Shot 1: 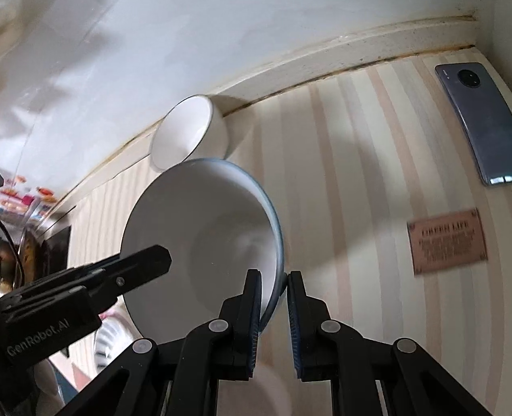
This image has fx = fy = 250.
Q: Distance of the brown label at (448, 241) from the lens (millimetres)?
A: 141
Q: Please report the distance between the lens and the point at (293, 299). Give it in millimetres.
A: 92
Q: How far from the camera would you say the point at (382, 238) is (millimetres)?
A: 171
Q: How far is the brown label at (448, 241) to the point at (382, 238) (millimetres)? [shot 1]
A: 54
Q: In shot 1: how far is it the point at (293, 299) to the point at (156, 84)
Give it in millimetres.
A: 291
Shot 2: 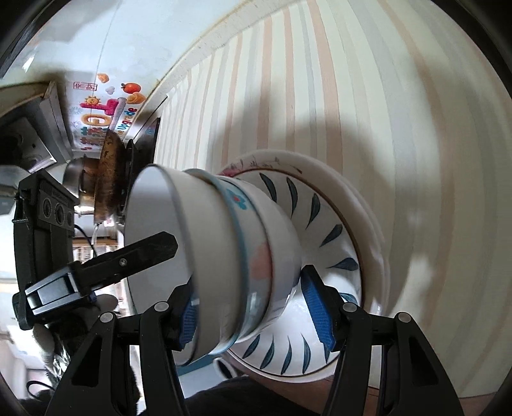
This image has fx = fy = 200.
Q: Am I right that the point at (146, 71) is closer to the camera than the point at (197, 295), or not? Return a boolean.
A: false
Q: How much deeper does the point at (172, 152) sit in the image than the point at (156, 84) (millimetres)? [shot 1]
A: 70
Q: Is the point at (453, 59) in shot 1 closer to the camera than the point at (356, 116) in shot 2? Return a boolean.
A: false
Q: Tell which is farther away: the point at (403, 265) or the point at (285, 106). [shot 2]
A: point at (285, 106)
